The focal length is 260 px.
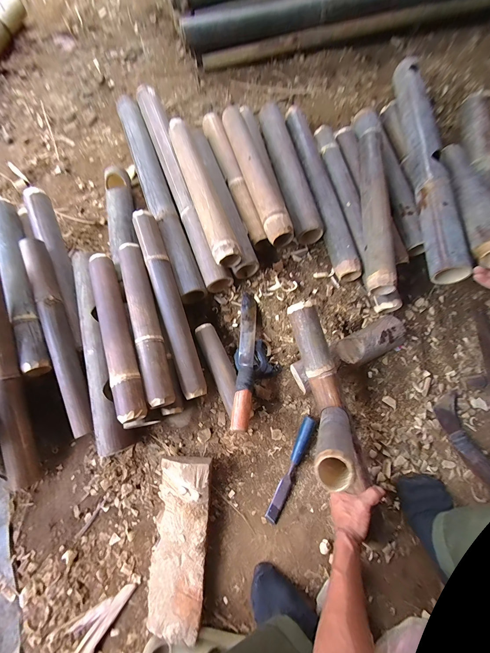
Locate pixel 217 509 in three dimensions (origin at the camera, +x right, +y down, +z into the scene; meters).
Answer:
(-0.058, 0.394, 0.549)

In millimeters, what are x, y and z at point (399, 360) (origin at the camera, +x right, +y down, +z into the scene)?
(371, 83, 615)

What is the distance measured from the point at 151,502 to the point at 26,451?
11.09 inches

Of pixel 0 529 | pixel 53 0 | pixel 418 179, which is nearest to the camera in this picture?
pixel 0 529

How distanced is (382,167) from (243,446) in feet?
2.427

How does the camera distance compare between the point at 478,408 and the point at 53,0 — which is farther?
the point at 53,0

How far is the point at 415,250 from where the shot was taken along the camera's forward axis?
0.659 metres

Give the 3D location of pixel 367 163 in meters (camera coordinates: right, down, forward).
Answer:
(0.319, -0.426, 0.666)

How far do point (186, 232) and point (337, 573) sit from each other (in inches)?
29.63

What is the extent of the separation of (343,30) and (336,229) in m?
0.778

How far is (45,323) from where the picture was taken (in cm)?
57.5

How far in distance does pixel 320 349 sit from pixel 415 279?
1.286 ft

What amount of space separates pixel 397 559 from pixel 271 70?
1446 millimetres

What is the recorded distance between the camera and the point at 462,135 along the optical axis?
80.4 centimetres

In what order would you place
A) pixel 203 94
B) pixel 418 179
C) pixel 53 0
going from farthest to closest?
pixel 53 0 > pixel 203 94 > pixel 418 179

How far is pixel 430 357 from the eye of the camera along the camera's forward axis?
618 mm

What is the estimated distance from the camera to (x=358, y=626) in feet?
1.088

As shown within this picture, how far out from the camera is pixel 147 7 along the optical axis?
1.012m

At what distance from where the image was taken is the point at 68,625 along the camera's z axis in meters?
0.501

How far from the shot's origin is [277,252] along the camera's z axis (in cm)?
71.3

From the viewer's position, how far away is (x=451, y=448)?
0.560 metres

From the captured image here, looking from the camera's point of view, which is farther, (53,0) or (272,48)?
(53,0)
